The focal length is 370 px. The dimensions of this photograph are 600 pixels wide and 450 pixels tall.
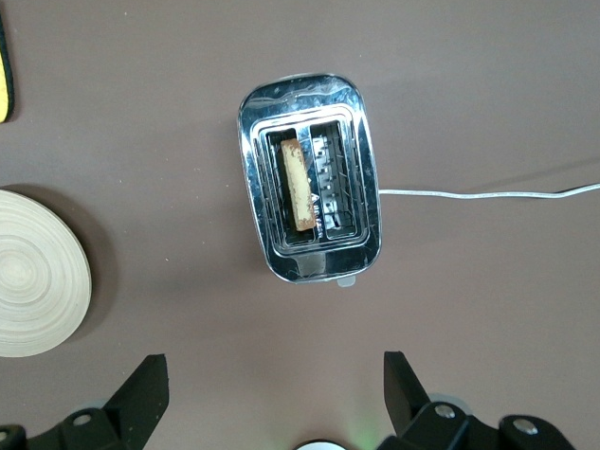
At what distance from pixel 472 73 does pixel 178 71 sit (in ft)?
1.527

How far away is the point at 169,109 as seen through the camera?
1.944 ft

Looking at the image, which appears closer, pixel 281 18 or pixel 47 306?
pixel 281 18

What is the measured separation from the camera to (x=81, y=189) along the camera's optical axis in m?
0.624

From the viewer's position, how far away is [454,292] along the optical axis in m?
0.654

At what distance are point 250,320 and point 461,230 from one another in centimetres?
40.6

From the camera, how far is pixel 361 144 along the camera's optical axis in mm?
429

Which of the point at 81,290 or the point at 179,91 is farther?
the point at 81,290

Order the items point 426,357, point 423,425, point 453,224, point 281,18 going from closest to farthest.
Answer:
point 423,425 → point 281,18 → point 453,224 → point 426,357

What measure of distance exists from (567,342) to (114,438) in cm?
81.1

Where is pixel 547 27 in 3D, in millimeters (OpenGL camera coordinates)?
(381, 304, -560)

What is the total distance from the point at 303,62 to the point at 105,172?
0.376 meters

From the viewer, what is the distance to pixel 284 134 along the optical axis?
43.7 centimetres

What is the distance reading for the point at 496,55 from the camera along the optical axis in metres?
0.570

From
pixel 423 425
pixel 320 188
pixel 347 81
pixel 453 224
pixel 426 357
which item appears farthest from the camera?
pixel 426 357

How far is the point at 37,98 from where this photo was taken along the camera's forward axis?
591 millimetres

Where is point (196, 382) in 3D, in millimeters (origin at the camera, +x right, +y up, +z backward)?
(-198, -302, -700)

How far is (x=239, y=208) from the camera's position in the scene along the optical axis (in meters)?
0.627

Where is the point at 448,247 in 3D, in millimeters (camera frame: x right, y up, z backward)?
(259, -40, -637)

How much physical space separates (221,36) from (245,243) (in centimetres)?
33.6

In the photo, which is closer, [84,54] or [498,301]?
[84,54]

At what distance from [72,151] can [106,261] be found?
0.649 ft

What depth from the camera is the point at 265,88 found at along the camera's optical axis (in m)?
0.418
